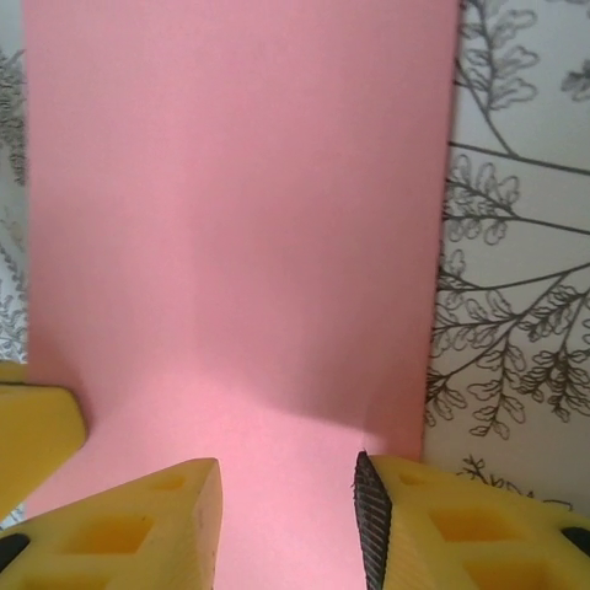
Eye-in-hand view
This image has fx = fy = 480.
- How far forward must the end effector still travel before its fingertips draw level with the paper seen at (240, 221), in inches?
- 1.2 inches.
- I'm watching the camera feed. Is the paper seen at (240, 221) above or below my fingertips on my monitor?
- Above.
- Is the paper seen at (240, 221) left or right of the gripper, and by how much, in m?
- Left 0.011 meters.
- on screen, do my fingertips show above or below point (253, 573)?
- Above.
